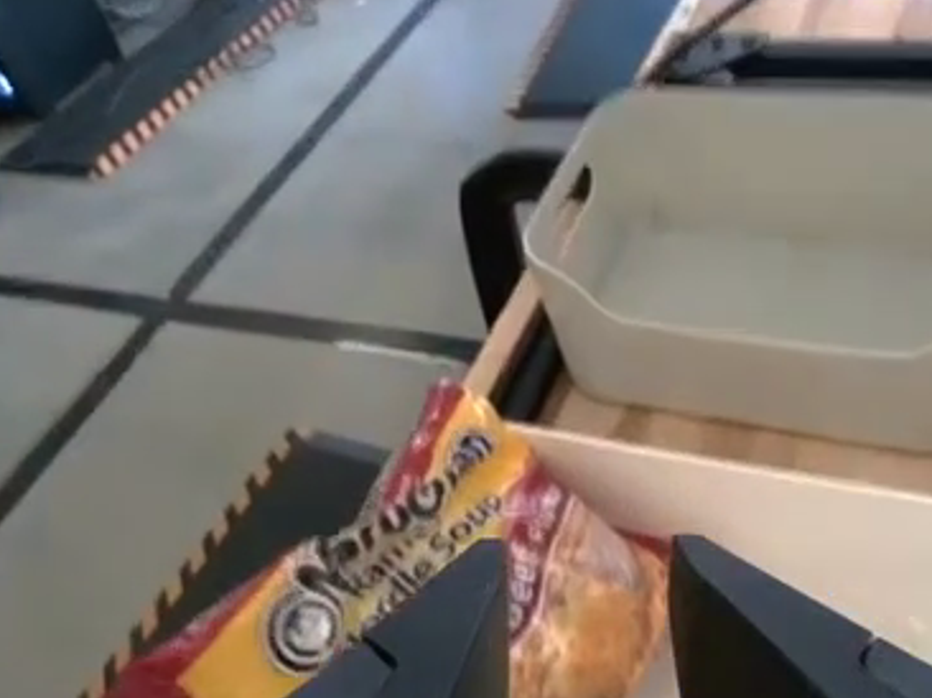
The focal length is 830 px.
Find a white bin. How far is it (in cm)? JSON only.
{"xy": [798, 271], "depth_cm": 39.1}
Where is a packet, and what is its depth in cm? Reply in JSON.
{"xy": [464, 490], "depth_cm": 24.3}
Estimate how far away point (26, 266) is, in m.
2.077
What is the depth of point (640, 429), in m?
0.364
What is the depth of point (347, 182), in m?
2.082
